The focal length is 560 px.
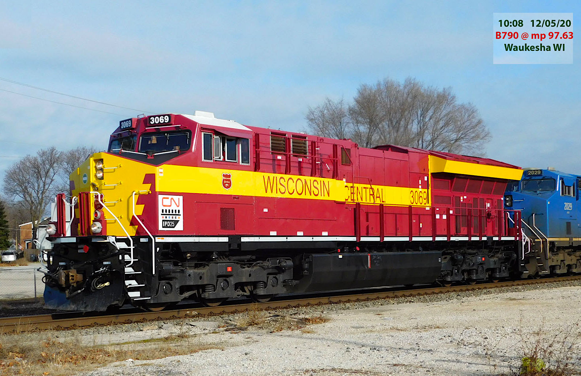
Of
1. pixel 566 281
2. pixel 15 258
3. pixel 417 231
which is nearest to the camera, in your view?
pixel 417 231

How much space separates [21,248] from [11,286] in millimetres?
11375

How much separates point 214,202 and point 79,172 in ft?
10.3

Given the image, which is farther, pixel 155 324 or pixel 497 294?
pixel 497 294

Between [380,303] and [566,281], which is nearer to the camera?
[380,303]

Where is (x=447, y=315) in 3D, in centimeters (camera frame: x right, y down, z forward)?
(335, 271, 1202)

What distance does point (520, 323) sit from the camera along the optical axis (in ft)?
34.0

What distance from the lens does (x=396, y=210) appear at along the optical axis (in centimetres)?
1720

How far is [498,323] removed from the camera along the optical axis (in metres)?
10.6

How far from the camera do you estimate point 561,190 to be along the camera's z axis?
22.5 meters

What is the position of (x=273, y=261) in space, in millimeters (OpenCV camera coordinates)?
(-432, 1851, 14172)

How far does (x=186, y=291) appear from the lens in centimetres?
1291

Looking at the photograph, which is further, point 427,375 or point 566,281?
point 566,281

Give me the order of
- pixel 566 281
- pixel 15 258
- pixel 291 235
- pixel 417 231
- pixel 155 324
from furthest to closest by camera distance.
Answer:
pixel 15 258 > pixel 566 281 > pixel 417 231 > pixel 291 235 > pixel 155 324

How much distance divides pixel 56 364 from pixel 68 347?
3.00 feet

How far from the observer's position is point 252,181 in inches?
529

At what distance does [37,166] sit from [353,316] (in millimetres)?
68207

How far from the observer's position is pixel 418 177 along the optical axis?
59.7 ft

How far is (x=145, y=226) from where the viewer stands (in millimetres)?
11867

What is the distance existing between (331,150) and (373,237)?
9.66 ft

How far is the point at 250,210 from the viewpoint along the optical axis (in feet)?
44.1

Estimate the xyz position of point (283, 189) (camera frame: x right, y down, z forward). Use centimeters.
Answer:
(-18, 4, 1412)

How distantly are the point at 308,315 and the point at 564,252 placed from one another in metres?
15.1
